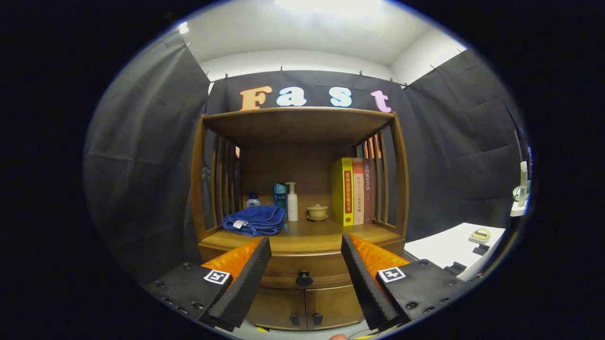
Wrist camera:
Query: i need the depth for the blue cap at (252,199)
Result: 65.0 centimeters
Query: Work out which of the white pump bottle at (292,202) and the closed wooden drawer at (292,267) is closer to the camera.
Result: The closed wooden drawer
Query: Could you estimate how far the wooden countertop at (312,233) is from the camera?
Result: 46.5 centimeters
Query: Between pixel (258,193) and the folded blue towel at (255,220), which is at greater depth?
Result: Pixel (258,193)
